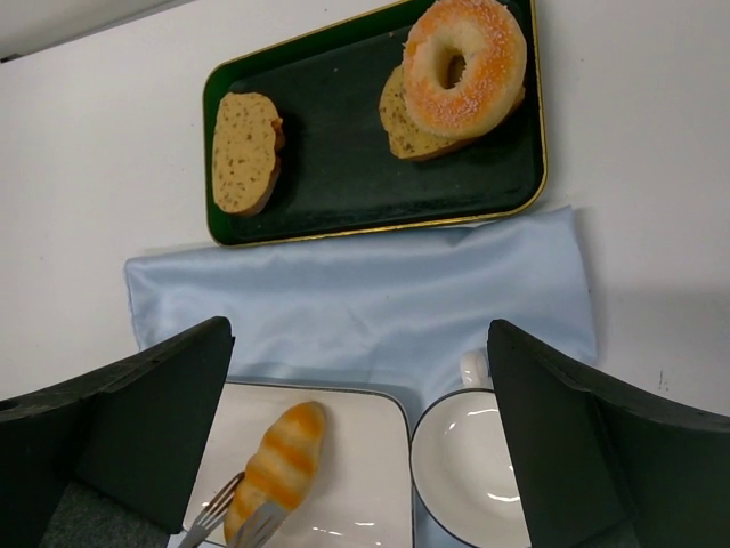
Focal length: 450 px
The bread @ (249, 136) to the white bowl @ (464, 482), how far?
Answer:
Roughly 34.5 cm.
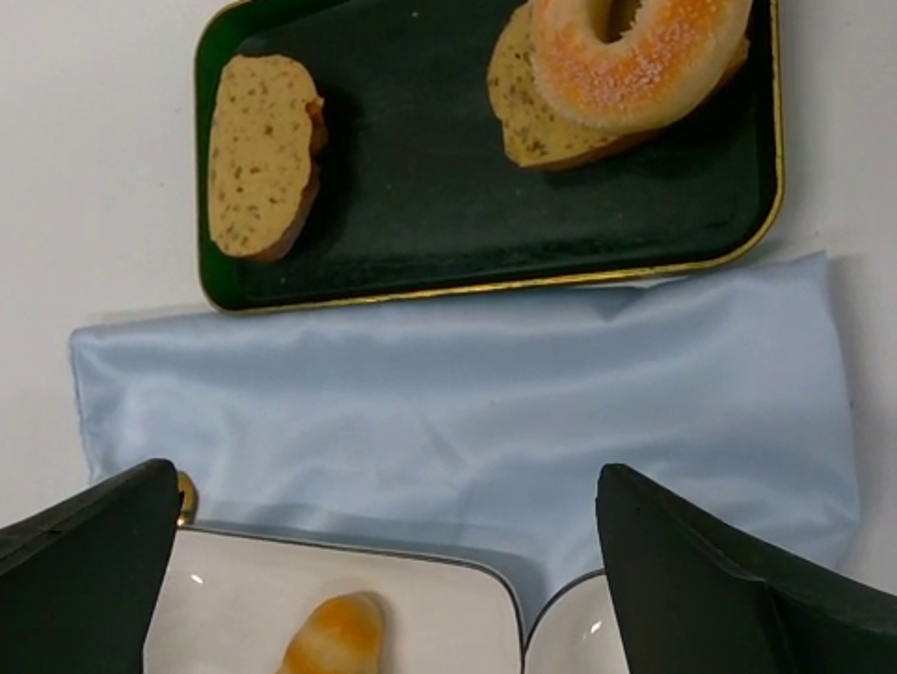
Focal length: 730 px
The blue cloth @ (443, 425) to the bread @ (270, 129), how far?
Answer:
Roughly 18.9 cm.
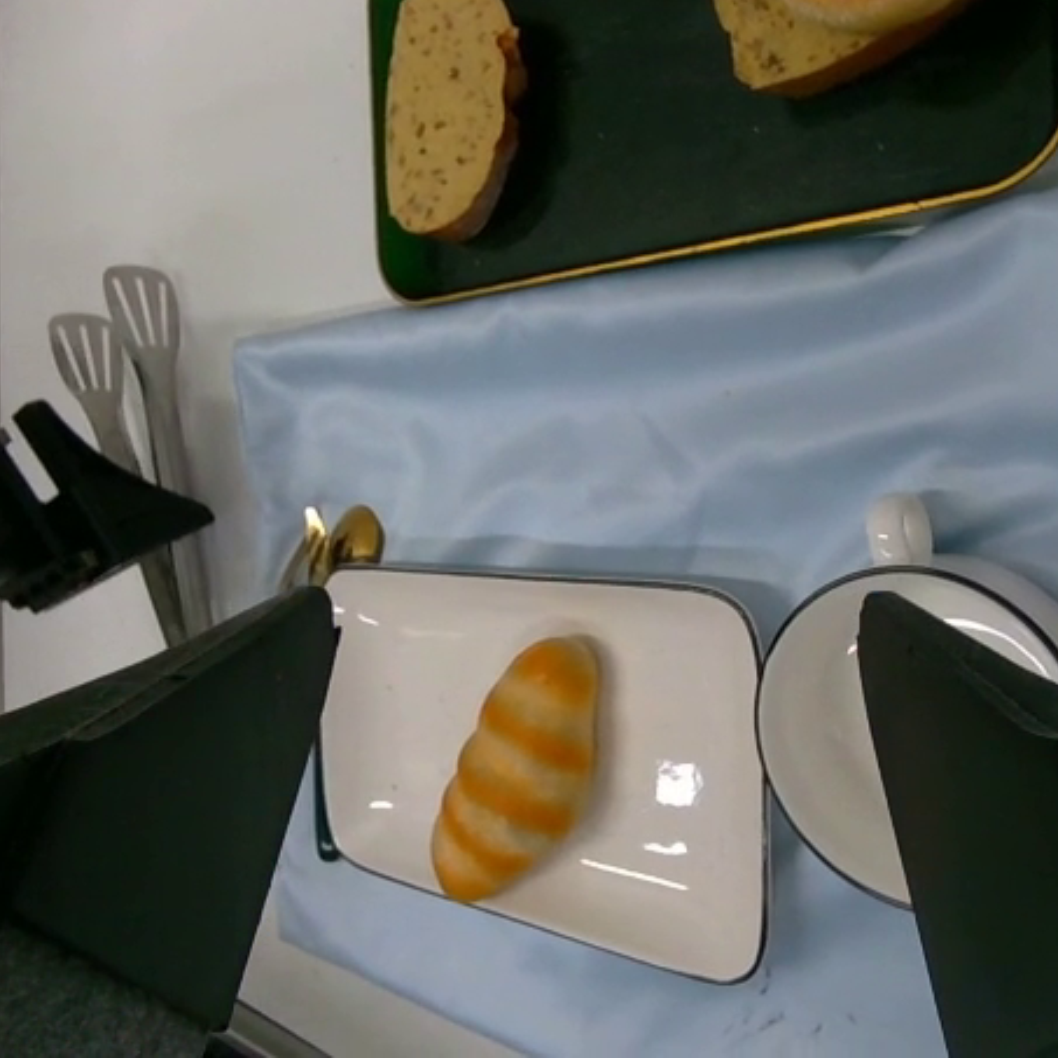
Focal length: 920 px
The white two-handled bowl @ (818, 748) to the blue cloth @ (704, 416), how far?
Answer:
Roughly 13.2 cm.
